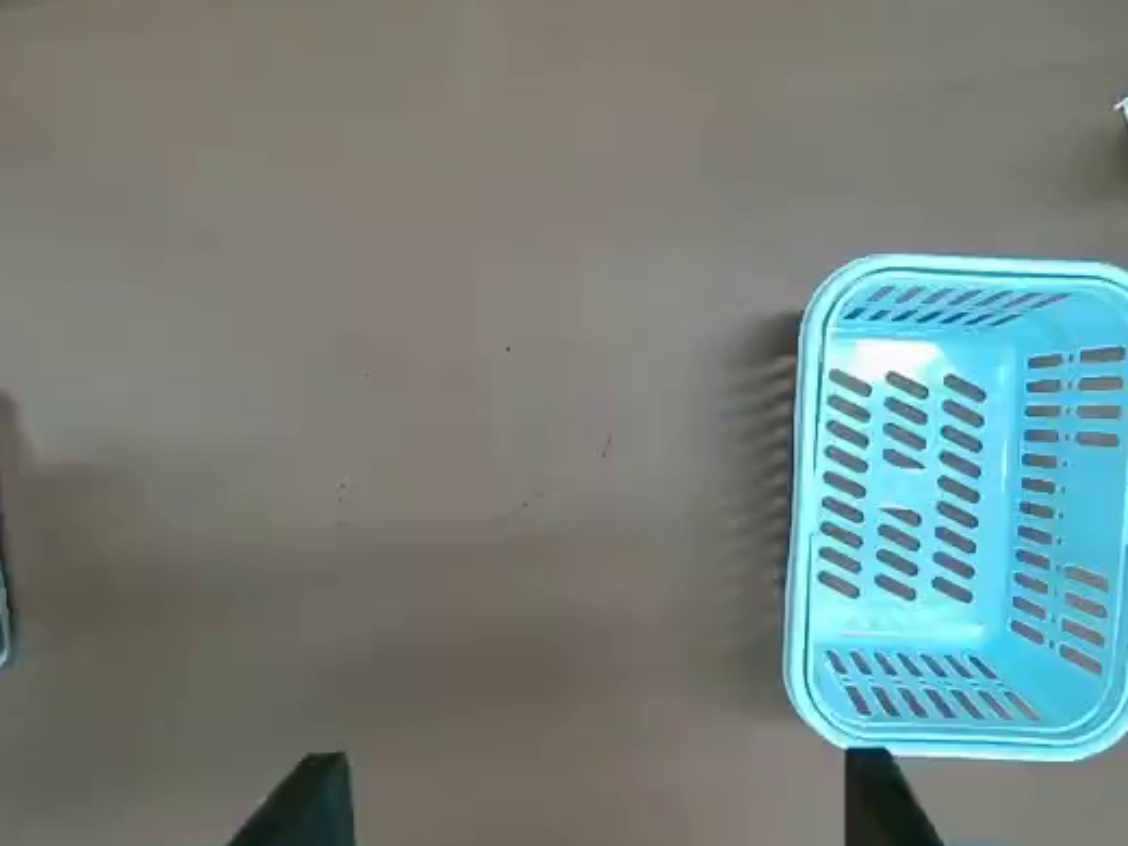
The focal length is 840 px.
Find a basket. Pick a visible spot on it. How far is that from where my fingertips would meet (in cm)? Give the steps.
Where the fingertips would meet: pixel (605, 755), depth ~ 15.6 cm
Basket: pixel (977, 504), depth ~ 60.1 cm
Ahead = object depth - fingertip depth = 60.1 - 15.6 = 44.5 cm
Right of the fingertips ~ 24.2 cm
Down from the fingertips ~ -2.4 cm
Total distance = sqrt(ahead**2 + right**2 + down**2) = sqrt(44.5**2 + 24.2**2 + (-2.4)**2) = 50.7 cm
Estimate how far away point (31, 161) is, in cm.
59.4
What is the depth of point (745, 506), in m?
0.605
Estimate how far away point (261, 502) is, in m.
0.607
